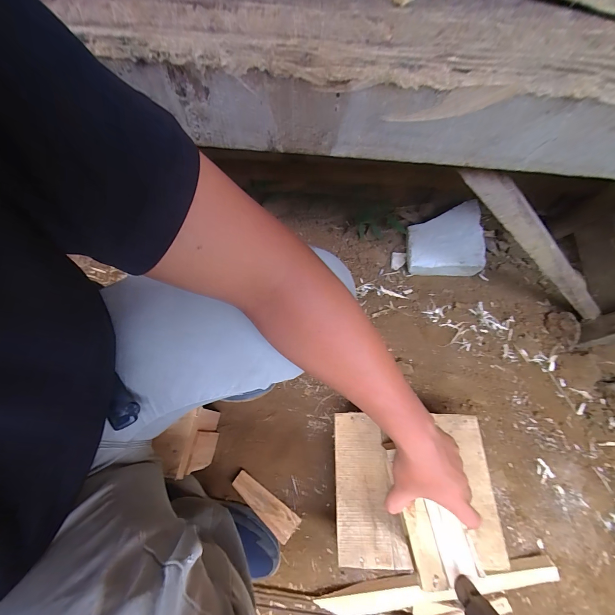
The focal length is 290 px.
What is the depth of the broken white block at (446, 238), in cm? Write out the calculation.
Edges: (407, 238), (485, 238)
Actual size ≈ 23.2 cm
Size in pixels = 485 - 407 = 78 px
Depth = focal length × actual size / size in pixels = 290 × 23.2 / 78 = 86.3 cm
